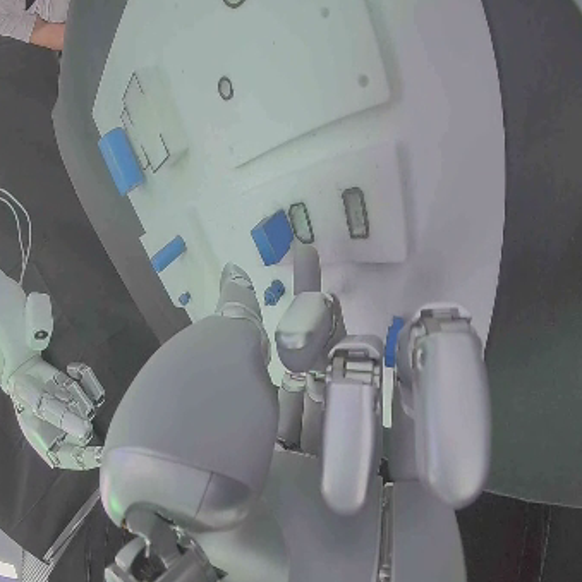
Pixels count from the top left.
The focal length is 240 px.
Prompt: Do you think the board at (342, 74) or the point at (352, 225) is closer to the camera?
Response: The board at (342, 74) is the nearer one.

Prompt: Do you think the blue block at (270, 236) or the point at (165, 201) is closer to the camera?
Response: The blue block at (270, 236) is the nearer one.

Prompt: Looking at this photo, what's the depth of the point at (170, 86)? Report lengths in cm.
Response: Estimated at 14.4 cm.

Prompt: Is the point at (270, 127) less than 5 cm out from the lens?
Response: No

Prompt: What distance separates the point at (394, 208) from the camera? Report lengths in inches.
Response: It's 4.3 in away.

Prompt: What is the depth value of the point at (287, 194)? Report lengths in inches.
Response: Approximately 5.5 in.

